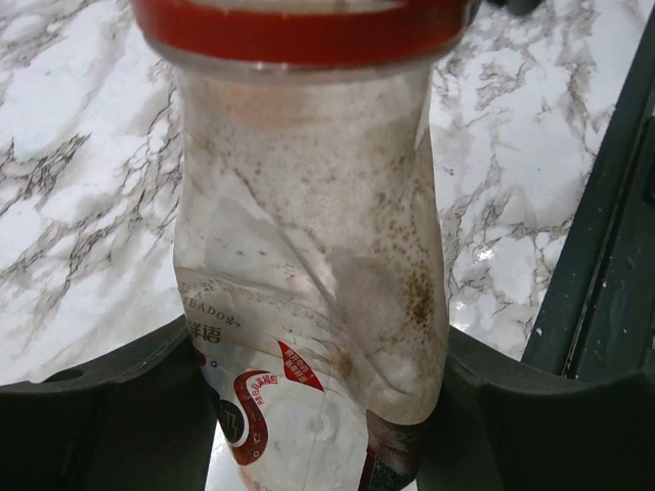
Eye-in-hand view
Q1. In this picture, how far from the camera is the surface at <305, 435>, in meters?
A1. In camera coordinates, the surface at <305, 435> has a depth of 0.098 meters.

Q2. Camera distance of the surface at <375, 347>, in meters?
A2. The z-distance from the camera to the surface at <375, 347> is 0.074 meters.

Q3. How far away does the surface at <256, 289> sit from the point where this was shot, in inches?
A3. In camera coordinates, the surface at <256, 289> has a depth of 3.2 inches.

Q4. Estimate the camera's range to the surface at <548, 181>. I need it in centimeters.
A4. The camera is separated from the surface at <548, 181> by 34.6 centimeters.

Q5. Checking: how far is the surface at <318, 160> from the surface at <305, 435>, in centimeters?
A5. Between the surface at <318, 160> and the surface at <305, 435>, the distance is 7.0 centimeters.

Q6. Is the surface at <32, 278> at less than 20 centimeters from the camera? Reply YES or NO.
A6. NO

